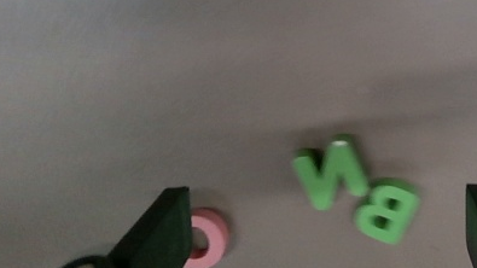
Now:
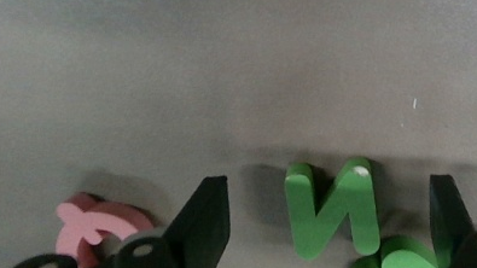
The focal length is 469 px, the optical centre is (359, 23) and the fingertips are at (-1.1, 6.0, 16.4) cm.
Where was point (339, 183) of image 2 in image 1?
[330, 154]
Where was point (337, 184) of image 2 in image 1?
[328, 155]
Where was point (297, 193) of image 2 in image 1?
[302, 167]
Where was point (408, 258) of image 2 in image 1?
[392, 191]
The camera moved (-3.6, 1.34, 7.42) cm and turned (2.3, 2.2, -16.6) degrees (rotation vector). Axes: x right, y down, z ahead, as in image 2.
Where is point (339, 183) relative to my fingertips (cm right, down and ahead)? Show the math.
Same point in image 1: (330, 154)
Lens distortion: small
With the camera's turn undone = (330, 154) rotated by (-2.3, -2.2, 16.6) degrees = (272, 158)
Disparity in x = 272 - 339 = -67 px
Pixels from centre = 272 - 359 = -87 px
Depth = (focal length * move right - pixels from centre * move ahead) / disparity = (469 * (-3.6) - (-87) * 7.42) / (-67) = (-1688.4 - (-645.54)) / (-67) = -1042.86 / (-67) = 15.6 cm
Right of the camera = (x - centre x) * depth / focal length = (339 - 359) * 15.6 / 469 = -0.7 cm
Down from the camera = (y - centre y) * depth / focal length = (183 - 23) * 15.6 / 469 = 5.3 cm
Offset = (right, down, depth) - fingertips = (-0.7, 5.3, 15.6) - (-1.1, 6.0, 16.4) = (0.4, -0.7, -0.8) cm
Is that point where the fingertips would close? yes
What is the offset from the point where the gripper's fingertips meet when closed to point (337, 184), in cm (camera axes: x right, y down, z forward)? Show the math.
Same point in image 1: (328, 155)
Lens distortion: small
With the camera's turn undone = (328, 155) rotated by (-2.3, -2.2, 16.6) degrees = (270, 159)
Disparity in x = 270 - 337 = -67 px
Pixels from centre = 270 - 359 = -89 px
Depth = (focal length * move right - pixels from centre * move ahead) / disparity = (469 * (-3.6) - (-89) * 7.42) / (-67) = (-1688.4 - (-660.38)) / (-67) = -1028.02 / (-67) = 15.3 cm
Right of the camera = (x - centre x) * depth / focal length = (337 - 359) * 15.3 / 469 = -0.7 cm
Down from the camera = (y - centre y) * depth / focal length = (184 - 23) * 15.3 / 469 = 5.3 cm
Offset = (right, down, depth) - fingertips = (-0.7, 5.3, 15.3) - (-1.1, 6.0, 16.4) = (0.4, -0.7, -1.1) cm
Is that point where the fingertips would close? yes
